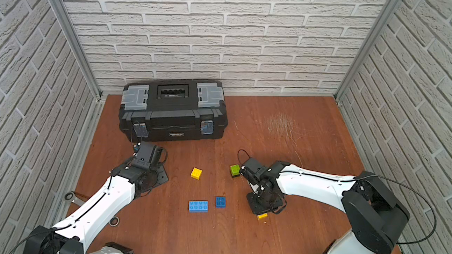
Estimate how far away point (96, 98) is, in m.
1.262
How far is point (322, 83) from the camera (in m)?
1.226
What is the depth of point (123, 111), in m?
0.931
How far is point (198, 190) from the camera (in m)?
0.922
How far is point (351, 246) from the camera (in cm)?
55.6
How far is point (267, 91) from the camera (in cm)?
126.8
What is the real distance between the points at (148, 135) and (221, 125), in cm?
28.9
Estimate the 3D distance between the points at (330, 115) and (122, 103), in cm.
90.8
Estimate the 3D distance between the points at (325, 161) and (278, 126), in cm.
23.4
